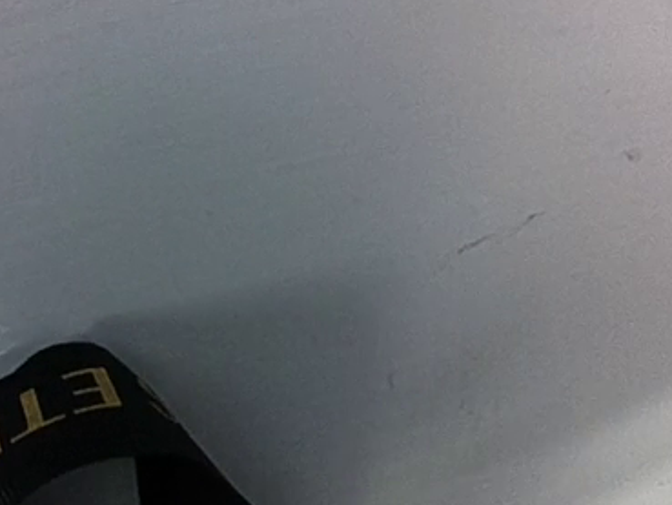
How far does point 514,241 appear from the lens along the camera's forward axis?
10.8 centimetres

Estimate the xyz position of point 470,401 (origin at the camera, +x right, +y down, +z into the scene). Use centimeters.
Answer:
(2.5, 2.7, 11.2)

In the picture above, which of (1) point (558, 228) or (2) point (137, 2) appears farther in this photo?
(1) point (558, 228)

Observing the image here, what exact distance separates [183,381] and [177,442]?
0.012 m

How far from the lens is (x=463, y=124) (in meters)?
0.101

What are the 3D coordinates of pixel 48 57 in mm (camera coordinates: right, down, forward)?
(-41, -29, 80)

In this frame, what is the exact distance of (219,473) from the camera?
0.319 feet

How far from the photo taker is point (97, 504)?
3.62 inches

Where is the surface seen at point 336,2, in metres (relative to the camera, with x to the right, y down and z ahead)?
(0.001, -0.038, 0.091)

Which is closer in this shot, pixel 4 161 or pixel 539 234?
pixel 4 161

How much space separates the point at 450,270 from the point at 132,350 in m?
0.054

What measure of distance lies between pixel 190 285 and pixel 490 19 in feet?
0.219

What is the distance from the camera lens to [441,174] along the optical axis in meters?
0.101

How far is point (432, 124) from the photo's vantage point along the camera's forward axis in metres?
0.099

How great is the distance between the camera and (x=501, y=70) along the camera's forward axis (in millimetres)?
101

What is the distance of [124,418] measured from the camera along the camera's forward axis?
79 millimetres

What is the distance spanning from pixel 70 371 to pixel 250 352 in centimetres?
2.8

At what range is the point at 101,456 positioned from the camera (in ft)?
0.247

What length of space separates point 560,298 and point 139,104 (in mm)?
82

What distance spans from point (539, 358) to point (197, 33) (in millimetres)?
84
